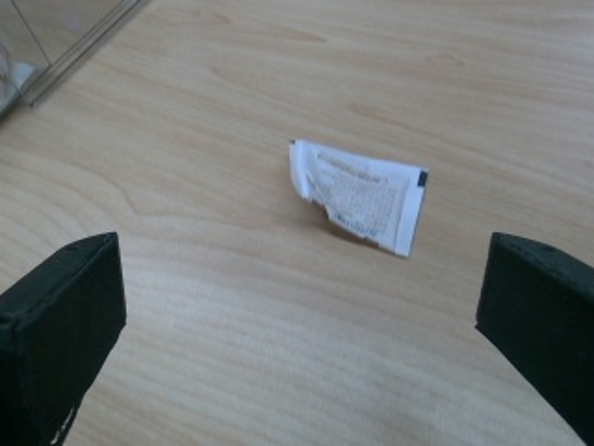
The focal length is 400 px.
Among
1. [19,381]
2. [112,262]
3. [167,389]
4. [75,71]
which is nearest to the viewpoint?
[19,381]

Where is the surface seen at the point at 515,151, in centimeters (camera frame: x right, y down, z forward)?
(10.7, -3.5, 20.7)

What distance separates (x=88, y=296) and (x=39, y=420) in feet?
0.074

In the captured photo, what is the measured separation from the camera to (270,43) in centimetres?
26.1

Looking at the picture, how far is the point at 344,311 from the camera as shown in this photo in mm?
165

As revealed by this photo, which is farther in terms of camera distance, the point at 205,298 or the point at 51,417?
the point at 205,298

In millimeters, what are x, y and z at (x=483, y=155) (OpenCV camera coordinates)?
(91, -33, 206)

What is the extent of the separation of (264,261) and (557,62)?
0.206 metres

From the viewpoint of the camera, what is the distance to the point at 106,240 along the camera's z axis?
0.086 m

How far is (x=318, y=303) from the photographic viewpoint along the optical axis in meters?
0.167

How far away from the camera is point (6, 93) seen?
22.7cm

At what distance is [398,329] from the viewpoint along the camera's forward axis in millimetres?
161

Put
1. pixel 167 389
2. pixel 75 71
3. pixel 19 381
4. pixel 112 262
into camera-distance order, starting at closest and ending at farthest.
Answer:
pixel 19 381, pixel 112 262, pixel 167 389, pixel 75 71

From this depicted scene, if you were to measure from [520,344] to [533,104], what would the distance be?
0.180 meters

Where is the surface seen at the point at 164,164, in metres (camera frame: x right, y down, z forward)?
(-0.071, -0.031, 0.210)

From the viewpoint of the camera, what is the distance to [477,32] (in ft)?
0.848

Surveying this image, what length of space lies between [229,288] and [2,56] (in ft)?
0.665

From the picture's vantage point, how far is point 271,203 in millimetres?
194

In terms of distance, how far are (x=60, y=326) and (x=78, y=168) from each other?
0.171 m

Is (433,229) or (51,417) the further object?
(433,229)

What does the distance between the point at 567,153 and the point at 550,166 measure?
0.042 feet

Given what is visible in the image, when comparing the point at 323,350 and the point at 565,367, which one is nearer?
the point at 565,367

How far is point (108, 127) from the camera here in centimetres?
22.6
